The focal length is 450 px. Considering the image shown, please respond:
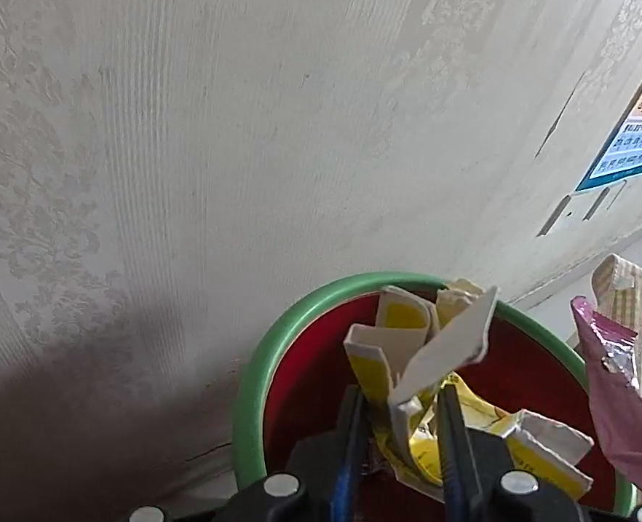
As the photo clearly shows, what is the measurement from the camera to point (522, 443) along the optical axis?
120 millimetres

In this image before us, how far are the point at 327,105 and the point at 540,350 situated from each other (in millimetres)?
225

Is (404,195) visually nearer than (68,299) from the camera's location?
No

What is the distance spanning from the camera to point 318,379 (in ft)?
1.09

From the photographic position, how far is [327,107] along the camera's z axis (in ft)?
0.88

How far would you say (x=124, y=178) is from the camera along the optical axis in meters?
0.23

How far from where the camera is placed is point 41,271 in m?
0.23

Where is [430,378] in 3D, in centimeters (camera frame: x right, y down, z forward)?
(2.6, 2.9, 10.4)

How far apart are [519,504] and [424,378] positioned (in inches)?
1.73

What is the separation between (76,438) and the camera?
369mm

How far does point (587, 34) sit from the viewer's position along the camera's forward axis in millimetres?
329

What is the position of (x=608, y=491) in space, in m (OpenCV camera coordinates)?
(0.176, 0.147, 0.212)

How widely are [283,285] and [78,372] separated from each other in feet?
0.62

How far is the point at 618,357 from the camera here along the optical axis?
16.5cm

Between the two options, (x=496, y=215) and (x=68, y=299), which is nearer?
(x=68, y=299)

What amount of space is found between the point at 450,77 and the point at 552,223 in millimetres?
450
